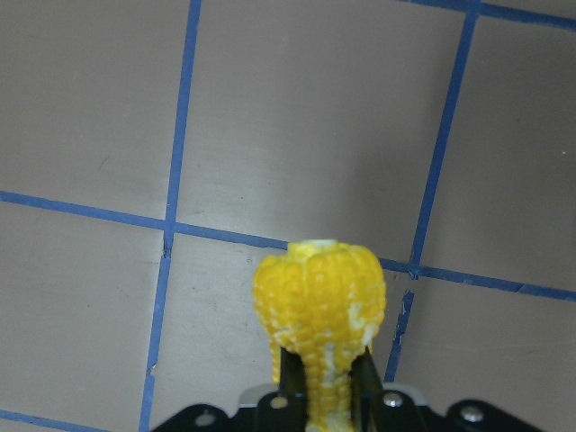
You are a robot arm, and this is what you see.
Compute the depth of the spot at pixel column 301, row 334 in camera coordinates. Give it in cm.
14.2 centimetres
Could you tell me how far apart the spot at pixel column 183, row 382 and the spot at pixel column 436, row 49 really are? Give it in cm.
40.3 centimetres
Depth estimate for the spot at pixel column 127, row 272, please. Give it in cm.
41.3 centimetres
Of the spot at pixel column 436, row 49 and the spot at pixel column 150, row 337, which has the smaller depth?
the spot at pixel column 436, row 49
